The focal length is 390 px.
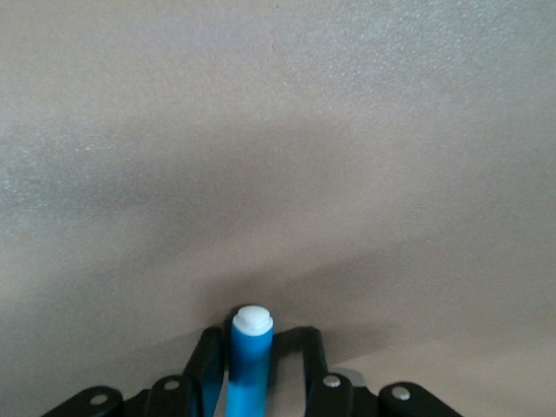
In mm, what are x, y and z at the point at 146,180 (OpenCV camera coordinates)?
(-47, -10, 140)

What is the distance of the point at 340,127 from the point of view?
0.137 m

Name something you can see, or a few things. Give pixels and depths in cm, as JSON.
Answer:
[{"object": "blue marker", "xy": [248, 363], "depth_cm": 14.1}]

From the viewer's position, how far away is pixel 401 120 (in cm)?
13.7

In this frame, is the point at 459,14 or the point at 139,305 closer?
the point at 459,14

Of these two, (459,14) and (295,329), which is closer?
(459,14)

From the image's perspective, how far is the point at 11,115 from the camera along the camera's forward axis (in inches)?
5.29

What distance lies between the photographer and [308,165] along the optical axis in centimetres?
14.0

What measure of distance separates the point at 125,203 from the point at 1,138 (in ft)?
0.152

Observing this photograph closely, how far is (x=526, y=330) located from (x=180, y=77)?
166 millimetres

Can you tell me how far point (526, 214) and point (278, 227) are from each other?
9.4cm

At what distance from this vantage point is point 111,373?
0.159 metres

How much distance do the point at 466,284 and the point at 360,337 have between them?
0.047 meters

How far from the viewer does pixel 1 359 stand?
157mm

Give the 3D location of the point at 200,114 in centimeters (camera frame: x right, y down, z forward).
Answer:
(-2.7, -3.2, 13.5)

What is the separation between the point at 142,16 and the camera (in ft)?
0.419

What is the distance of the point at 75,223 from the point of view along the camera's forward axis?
0.144 metres
